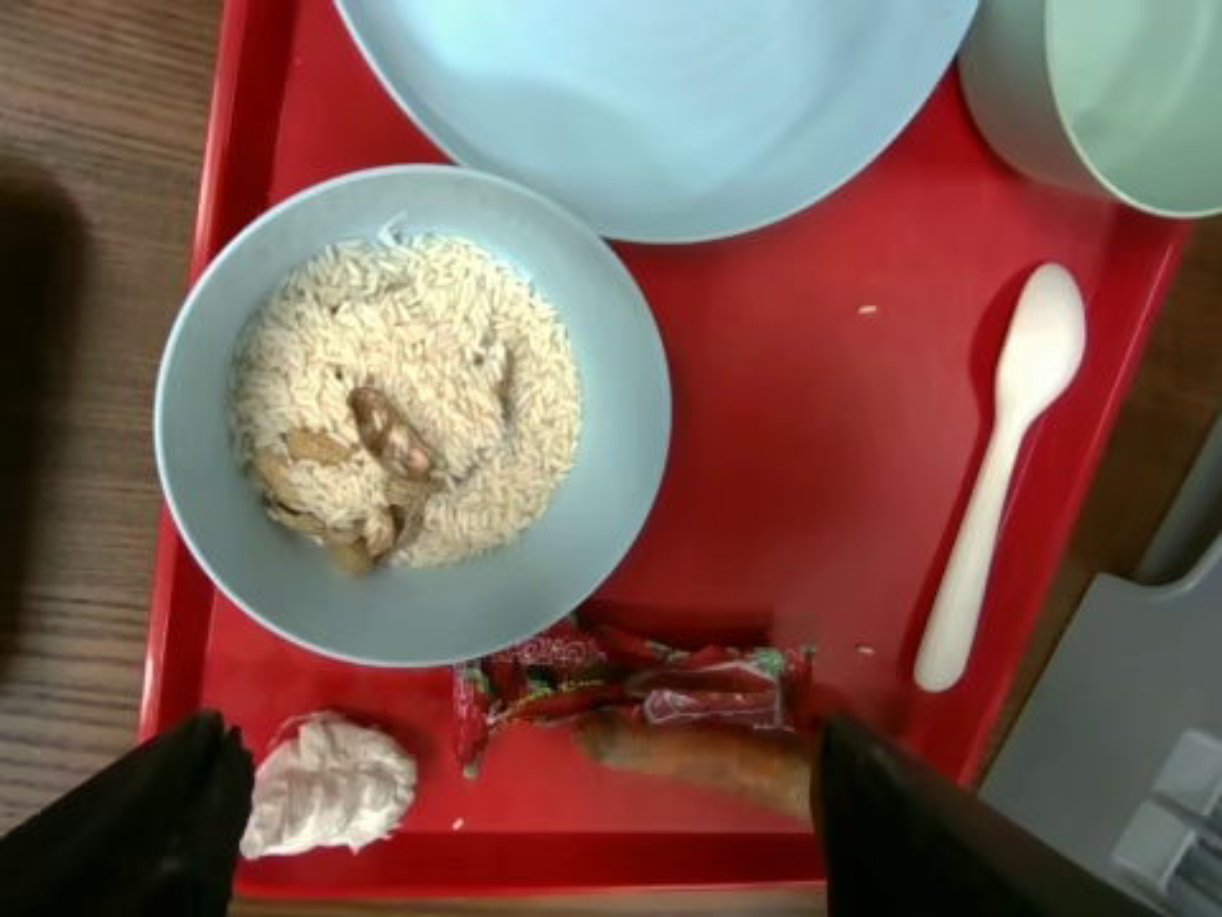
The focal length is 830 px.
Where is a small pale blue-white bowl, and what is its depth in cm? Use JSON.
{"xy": [403, 615], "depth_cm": 22.0}
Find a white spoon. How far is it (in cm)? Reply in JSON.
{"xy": [1042, 355], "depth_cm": 27.8}
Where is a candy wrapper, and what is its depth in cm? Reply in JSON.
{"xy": [589, 666], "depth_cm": 26.6}
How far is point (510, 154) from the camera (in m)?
0.217
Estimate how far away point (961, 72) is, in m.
0.242
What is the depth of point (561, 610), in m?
0.212
